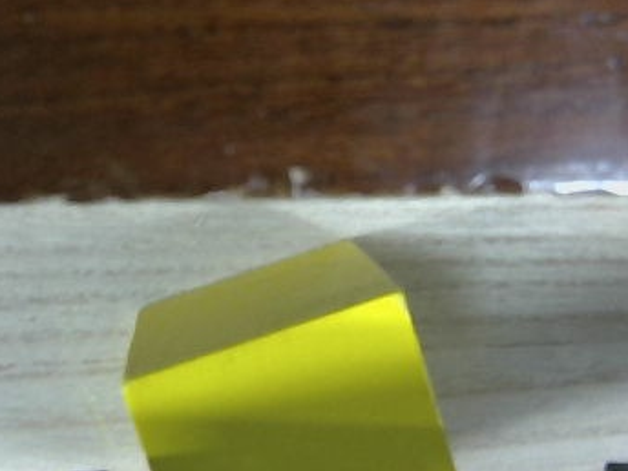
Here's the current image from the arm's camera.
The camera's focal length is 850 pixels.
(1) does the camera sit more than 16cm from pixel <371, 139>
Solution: no
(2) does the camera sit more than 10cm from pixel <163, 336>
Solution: yes
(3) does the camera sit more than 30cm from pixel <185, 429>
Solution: no
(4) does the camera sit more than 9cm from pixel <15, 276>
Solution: yes
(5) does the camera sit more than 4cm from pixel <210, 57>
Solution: yes
